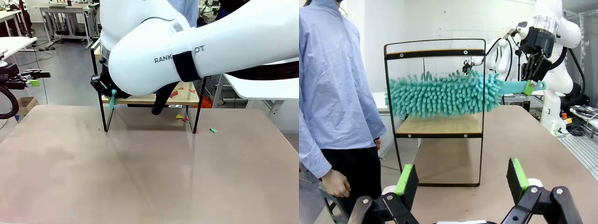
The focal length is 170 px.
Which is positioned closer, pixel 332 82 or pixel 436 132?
pixel 436 132

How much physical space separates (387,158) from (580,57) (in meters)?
4.203

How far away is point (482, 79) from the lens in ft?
1.247

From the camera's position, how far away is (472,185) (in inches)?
16.76

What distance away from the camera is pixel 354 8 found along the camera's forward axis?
1.506 meters

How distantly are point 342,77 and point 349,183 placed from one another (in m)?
0.376

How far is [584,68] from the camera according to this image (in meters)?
2.702

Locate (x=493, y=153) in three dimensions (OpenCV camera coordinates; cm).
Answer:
(15.9, 14.0, 57.9)

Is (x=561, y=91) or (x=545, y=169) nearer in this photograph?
(x=545, y=169)

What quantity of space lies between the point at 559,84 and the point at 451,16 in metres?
3.091

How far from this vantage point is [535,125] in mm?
801

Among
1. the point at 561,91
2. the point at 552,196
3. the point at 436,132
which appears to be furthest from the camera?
the point at 561,91

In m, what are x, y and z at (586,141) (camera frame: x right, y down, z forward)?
(0.910, 0.182, 0.846)

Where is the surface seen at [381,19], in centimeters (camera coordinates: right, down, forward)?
(-96.0, -137.0, 201.8)

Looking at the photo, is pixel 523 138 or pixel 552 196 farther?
pixel 523 138

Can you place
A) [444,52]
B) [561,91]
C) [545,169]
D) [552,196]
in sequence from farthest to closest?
[561,91] > [545,169] > [444,52] > [552,196]

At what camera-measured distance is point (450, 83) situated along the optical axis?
1.254 feet

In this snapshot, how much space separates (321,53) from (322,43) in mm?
33

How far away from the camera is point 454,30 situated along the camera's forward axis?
10.810ft

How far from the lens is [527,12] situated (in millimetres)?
3101

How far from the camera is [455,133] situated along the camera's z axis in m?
0.371

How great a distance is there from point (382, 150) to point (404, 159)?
1.082 feet

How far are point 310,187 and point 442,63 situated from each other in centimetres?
323.3
